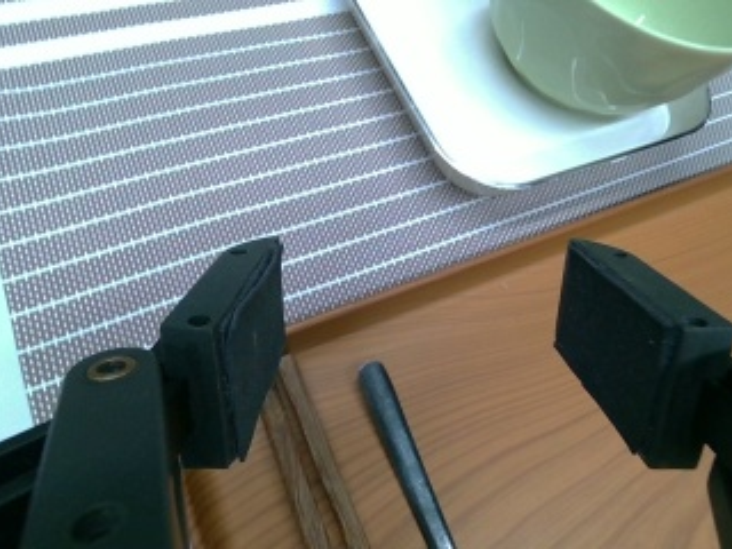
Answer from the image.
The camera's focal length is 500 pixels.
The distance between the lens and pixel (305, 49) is 22.0 cm.
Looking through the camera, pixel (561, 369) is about 17.5 cm away.
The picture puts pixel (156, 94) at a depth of 19.5 cm.
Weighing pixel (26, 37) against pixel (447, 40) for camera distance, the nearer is pixel (26, 37).
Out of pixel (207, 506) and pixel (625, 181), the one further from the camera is pixel (625, 181).
